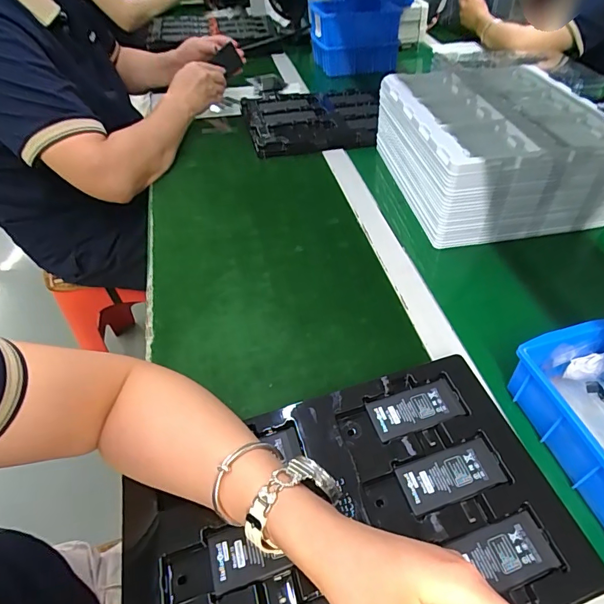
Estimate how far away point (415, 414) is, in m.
0.39
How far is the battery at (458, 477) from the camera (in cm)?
34.8
